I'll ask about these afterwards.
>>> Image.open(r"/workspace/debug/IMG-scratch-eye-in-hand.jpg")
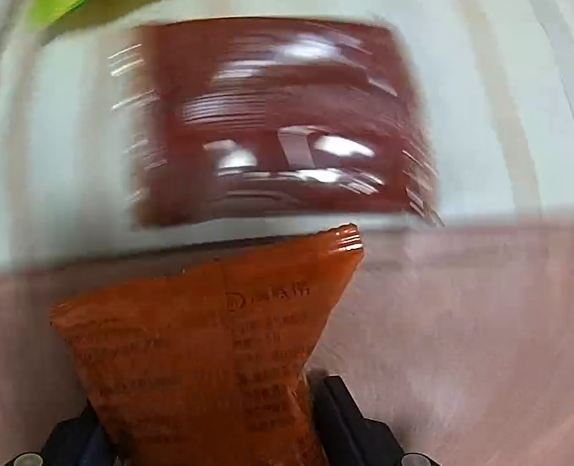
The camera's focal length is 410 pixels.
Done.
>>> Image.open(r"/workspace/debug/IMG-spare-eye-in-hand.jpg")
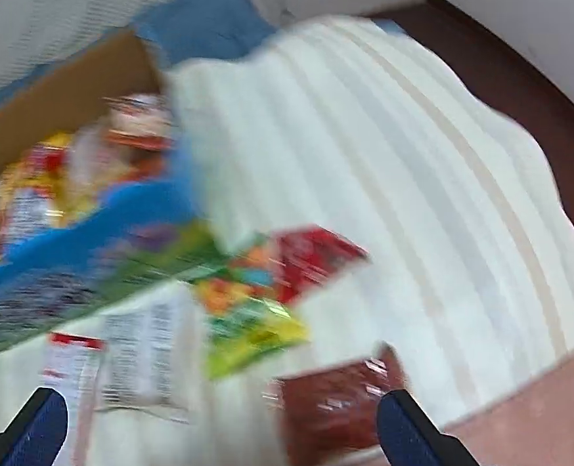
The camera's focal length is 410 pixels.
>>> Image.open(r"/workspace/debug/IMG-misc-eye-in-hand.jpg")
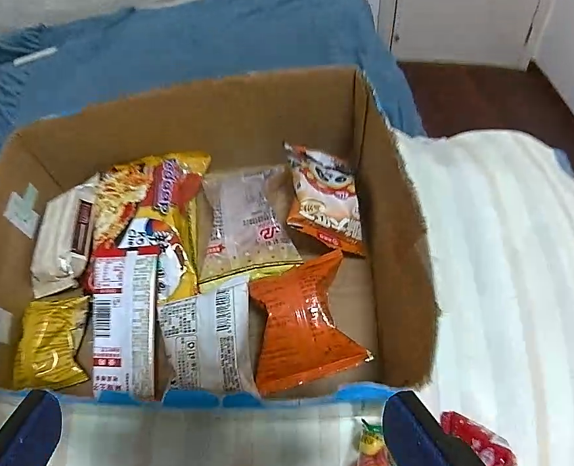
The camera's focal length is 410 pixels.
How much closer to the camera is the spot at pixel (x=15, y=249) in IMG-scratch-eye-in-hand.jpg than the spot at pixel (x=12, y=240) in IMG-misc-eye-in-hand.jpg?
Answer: 22.4cm
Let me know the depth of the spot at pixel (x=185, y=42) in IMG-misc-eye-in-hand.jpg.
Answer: approximately 118.7cm
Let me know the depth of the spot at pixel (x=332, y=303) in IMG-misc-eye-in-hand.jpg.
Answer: approximately 32.7cm
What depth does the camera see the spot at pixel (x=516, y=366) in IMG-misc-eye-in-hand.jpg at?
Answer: approximately 27.7cm
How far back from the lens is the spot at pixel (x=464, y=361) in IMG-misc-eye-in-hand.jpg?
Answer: approximately 28.4cm
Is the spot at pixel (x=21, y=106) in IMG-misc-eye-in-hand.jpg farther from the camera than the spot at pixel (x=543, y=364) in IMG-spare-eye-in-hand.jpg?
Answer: yes
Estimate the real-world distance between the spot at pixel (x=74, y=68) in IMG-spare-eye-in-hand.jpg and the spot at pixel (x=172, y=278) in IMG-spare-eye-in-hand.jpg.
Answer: approximately 27.5cm
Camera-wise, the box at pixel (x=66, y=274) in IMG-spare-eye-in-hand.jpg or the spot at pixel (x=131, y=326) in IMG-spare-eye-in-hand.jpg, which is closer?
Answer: the box at pixel (x=66, y=274) in IMG-spare-eye-in-hand.jpg
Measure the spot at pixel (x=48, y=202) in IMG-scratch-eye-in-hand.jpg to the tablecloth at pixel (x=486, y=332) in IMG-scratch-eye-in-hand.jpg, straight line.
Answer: approximately 14.7cm
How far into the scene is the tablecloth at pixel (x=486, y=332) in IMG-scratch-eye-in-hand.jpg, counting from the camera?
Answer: approximately 12.1cm
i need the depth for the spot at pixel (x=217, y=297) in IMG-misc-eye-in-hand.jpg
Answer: approximately 33.2cm
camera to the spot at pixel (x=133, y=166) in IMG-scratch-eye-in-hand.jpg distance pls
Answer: approximately 11.1cm
